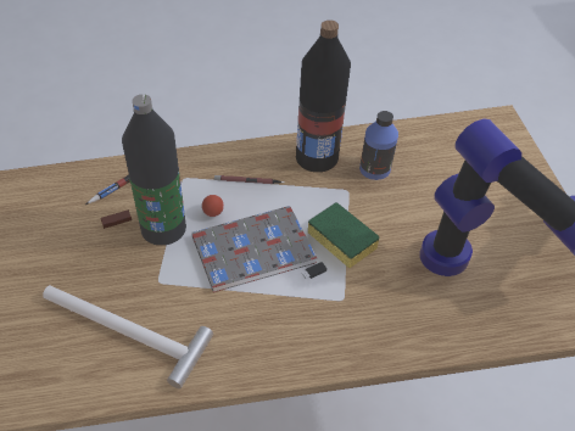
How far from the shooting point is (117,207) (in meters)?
1.321

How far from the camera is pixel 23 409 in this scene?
40.73 inches

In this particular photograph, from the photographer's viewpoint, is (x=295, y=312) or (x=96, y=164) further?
(x=96, y=164)

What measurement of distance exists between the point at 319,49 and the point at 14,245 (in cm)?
67.1

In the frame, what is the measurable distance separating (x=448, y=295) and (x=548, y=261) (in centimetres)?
20.2

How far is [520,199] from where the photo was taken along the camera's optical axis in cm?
108.8

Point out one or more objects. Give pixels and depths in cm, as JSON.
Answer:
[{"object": "hammer", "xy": [139, 334], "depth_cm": 110.8}, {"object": "bottle", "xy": [154, 174], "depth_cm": 111.9}]

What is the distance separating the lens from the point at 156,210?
1.185 m

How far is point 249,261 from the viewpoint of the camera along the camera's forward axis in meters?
1.226

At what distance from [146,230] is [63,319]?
221mm

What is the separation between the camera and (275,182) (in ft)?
4.486

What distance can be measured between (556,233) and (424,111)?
5.207 feet

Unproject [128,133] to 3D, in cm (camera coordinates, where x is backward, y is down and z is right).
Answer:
(-108.5, -13.3, -25.7)

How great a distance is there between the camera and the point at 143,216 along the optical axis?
1208mm

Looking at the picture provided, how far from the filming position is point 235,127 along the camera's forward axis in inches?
101.11

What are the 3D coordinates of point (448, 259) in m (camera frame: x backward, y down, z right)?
(-1.220, 0.079, 0.279)
